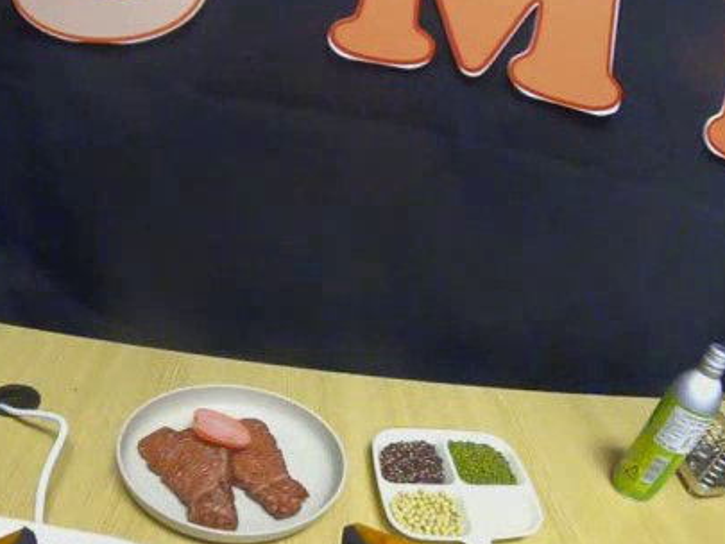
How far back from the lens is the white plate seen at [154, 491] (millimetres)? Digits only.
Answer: 408
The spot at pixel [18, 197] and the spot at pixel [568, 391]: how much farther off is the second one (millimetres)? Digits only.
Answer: 132
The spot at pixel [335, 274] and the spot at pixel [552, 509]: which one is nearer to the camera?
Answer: spot at pixel [552, 509]
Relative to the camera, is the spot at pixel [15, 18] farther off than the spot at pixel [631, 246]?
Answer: No.
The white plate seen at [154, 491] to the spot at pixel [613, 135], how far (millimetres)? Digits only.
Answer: 671
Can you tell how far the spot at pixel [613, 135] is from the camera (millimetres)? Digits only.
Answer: 672
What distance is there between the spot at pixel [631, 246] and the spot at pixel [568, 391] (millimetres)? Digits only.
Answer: 257
